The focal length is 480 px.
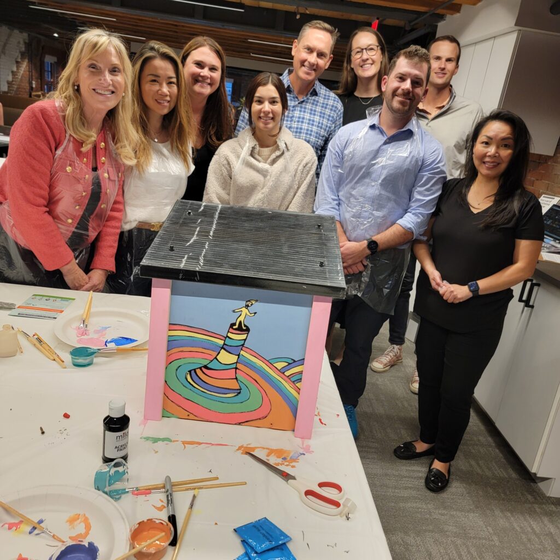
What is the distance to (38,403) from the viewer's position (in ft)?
3.38

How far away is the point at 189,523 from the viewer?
79cm

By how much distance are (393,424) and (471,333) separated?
2.80 feet

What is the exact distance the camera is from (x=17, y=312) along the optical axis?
4.53 ft

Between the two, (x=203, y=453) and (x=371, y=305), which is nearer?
(x=203, y=453)

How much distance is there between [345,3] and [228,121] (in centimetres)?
351

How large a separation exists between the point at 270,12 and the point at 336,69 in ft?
7.62

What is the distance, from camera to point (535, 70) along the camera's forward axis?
11.2ft

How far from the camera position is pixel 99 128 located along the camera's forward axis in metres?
1.61

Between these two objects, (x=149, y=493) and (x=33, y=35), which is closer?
(x=149, y=493)

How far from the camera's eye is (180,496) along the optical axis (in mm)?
839

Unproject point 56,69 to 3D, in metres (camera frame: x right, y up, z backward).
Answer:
(-3.68, 3.47, -7.88)

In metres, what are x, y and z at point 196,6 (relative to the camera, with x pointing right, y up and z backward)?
(-1.05, 3.44, -6.01)

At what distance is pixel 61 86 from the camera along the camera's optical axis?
59.9 inches

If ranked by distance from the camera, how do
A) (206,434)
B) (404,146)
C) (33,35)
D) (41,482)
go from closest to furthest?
(41,482) < (206,434) < (404,146) < (33,35)

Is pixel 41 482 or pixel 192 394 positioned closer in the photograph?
pixel 41 482

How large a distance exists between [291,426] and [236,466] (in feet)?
0.56

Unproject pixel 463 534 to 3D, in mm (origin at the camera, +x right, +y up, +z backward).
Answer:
(685, -949, -1787)

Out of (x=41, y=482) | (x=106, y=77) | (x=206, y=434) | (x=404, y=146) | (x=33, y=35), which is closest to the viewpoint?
(x=41, y=482)

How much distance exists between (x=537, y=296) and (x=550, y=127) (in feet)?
6.25

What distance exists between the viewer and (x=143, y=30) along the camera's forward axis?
737 cm

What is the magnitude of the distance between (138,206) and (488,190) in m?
1.29

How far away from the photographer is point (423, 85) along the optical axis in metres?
1.76
